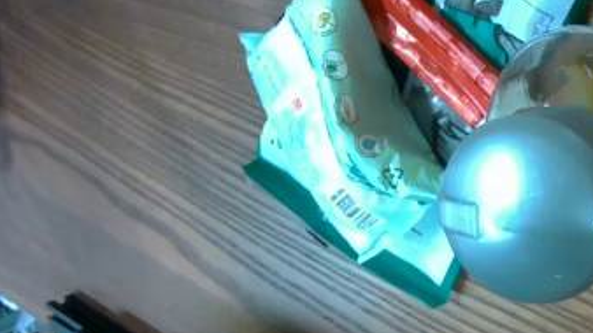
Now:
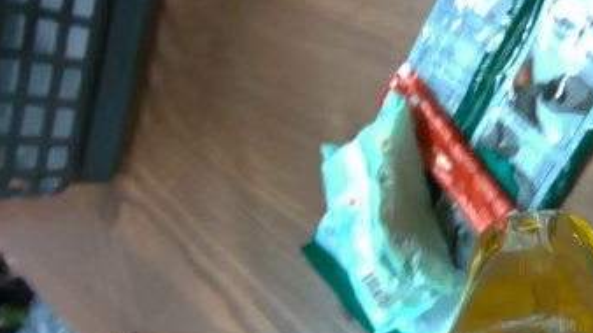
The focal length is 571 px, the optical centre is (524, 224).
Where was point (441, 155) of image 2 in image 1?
[400, 25]
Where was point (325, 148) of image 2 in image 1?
[245, 37]
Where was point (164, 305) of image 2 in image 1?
[100, 254]
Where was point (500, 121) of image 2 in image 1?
out of view
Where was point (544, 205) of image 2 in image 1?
hidden
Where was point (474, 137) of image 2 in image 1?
out of view
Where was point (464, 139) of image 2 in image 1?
[427, 0]
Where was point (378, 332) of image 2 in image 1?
[362, 256]
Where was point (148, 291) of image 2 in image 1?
[76, 240]
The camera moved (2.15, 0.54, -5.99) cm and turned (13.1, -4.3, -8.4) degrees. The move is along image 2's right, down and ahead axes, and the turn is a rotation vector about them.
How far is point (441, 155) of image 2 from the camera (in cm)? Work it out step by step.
Match in image 1: (400, 25)
Lens distortion: small
Corrected for the turn = (400, 25) rotated by (-13.1, 4.3, 8.4) degrees = (469, 152)
Disparity in x = 469 − 441 = 28 px
Pixels from centre = 469 − 524 = -55 px
Depth = (focal length × move right − pixels from centre × move ahead) ÷ disparity = (571 × 2.15 − (-55) × (-5.99)) ÷ 28 = (1227.65 − 329.45) ÷ 28 = 898.2 ÷ 28 = 32.1 cm
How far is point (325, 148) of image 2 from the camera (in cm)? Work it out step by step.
Match in image 1: (245, 37)
Lens distortion: small
Corrected for the turn = (245, 37) rotated by (-13.1, 4.3, 8.4) degrees = (327, 145)
Disparity in y = 145 − 148 = -3 px, too small to triangulate
Depth by eye ≈ 36.3 cm
